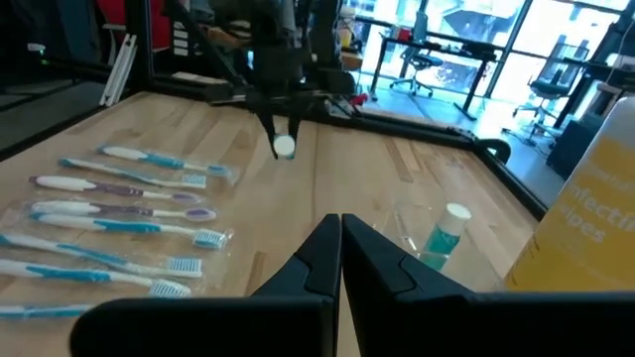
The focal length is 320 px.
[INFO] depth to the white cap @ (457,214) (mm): 274
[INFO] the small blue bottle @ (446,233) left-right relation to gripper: right
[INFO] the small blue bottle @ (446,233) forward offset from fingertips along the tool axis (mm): 150
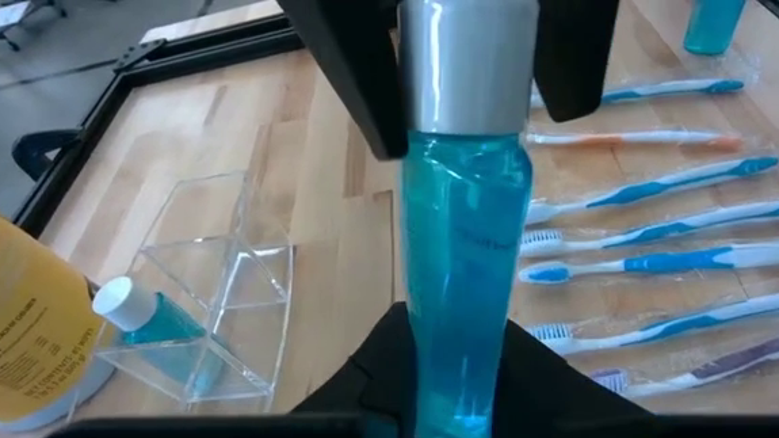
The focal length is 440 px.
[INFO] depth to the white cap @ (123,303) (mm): 232
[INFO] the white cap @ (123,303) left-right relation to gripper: left
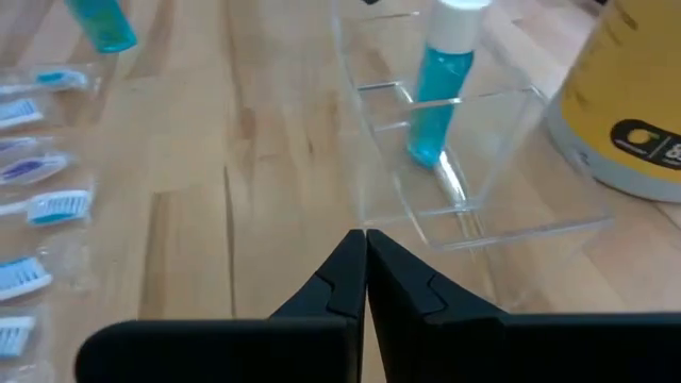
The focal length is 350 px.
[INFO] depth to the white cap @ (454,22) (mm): 140
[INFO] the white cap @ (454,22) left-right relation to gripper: right
